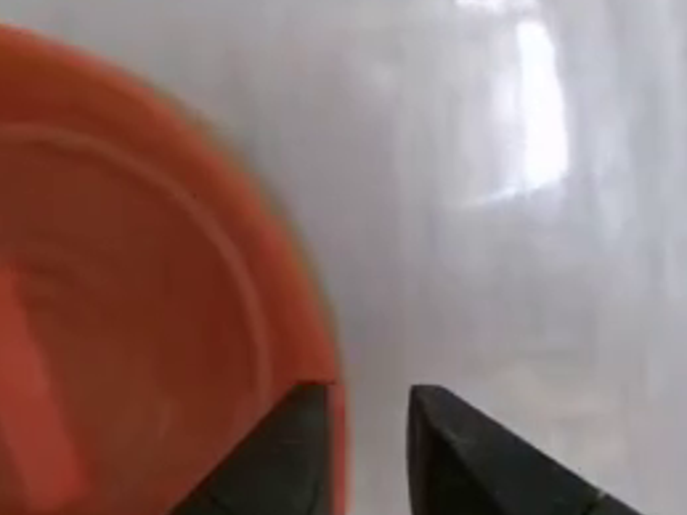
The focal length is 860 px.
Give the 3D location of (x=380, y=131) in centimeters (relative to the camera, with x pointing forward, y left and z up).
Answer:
(18.3, -0.7, 2.7)

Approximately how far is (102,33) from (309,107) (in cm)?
4.7

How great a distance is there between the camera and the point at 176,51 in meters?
0.18

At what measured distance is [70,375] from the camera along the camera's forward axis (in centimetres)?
15.2

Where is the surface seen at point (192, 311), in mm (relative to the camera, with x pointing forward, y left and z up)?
(150, 27, -10)

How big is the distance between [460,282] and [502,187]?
2.2cm

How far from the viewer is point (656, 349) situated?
7.39 inches

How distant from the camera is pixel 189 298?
15.0 cm

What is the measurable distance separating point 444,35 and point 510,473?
124mm

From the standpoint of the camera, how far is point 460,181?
18.4cm

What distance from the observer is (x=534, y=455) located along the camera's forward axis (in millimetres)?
83

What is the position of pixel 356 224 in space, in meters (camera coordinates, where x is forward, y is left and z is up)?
(0.184, -0.002, 0.007)

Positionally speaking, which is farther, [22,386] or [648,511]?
[648,511]

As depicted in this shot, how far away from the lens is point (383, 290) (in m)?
0.18

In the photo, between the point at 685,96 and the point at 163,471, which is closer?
the point at 163,471

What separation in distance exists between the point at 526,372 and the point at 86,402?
0.09 meters

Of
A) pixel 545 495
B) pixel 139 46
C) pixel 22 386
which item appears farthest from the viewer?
pixel 139 46

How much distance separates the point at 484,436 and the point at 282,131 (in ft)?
0.36

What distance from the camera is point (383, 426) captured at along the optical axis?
7.37 inches

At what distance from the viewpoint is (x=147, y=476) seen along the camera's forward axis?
6.02 inches

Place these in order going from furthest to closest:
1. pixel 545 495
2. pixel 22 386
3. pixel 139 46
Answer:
pixel 139 46, pixel 22 386, pixel 545 495

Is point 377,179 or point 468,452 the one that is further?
point 377,179

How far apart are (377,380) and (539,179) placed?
5.5 centimetres
